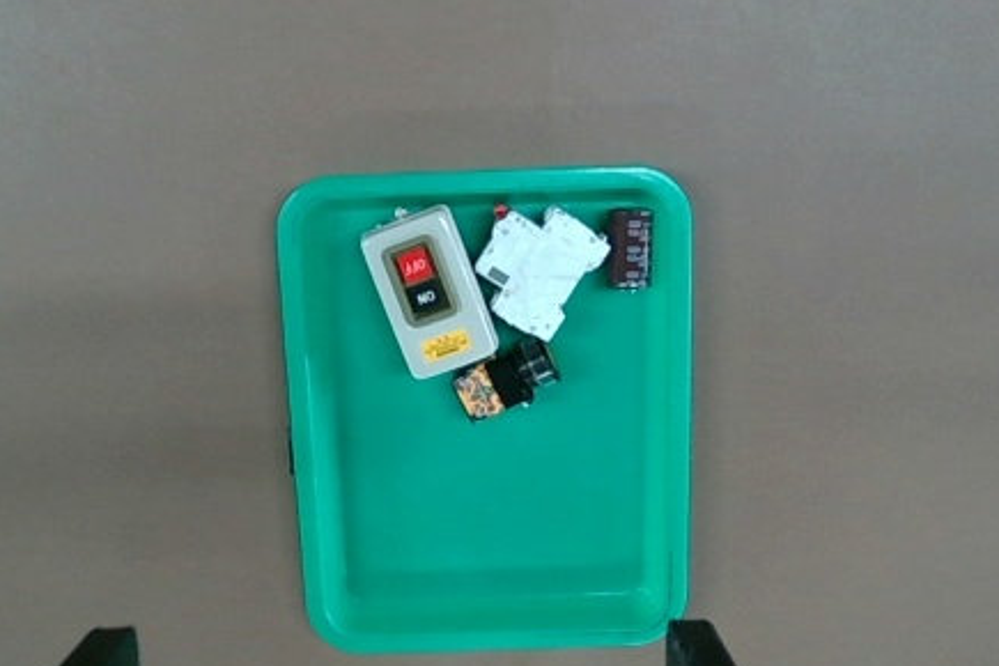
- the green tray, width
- Something like 26 centimetres.
